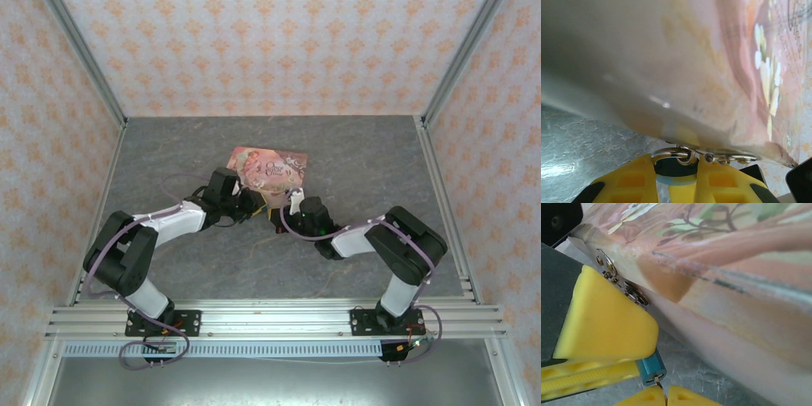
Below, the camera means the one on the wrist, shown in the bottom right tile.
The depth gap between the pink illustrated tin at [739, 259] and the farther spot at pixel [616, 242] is 4.4 centimeters.
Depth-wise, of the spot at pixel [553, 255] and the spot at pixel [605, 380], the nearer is the spot at pixel [553, 255].
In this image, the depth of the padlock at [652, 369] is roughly 9.3 centimeters.
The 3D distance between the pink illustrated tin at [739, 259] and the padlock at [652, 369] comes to 6.2 centimeters.
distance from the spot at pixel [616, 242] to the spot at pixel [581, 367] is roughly 5.4 centimeters
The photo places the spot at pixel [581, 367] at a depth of 7.6 centimeters.
